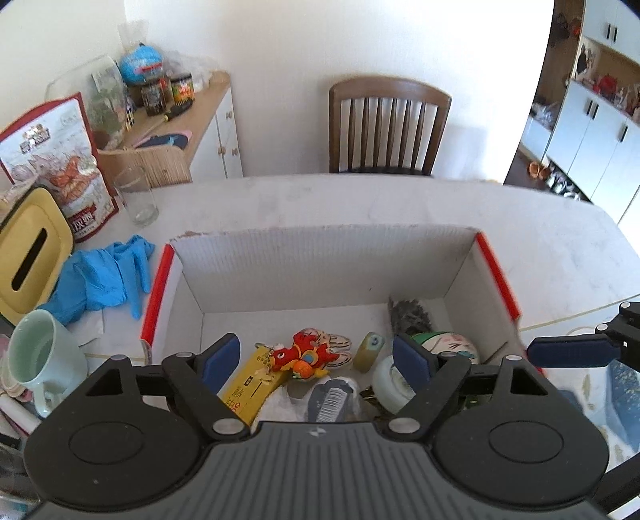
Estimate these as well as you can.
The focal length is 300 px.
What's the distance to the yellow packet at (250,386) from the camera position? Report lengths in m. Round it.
Depth: 0.23 m.
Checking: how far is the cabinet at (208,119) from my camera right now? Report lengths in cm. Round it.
It's 62 cm away.
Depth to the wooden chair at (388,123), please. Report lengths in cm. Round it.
Roughly 100 cm from the viewpoint.
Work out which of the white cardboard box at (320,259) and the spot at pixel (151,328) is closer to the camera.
That's the spot at pixel (151,328).
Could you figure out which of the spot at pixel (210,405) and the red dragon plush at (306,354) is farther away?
The red dragon plush at (306,354) is farther.
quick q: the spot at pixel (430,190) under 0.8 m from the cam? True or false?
true
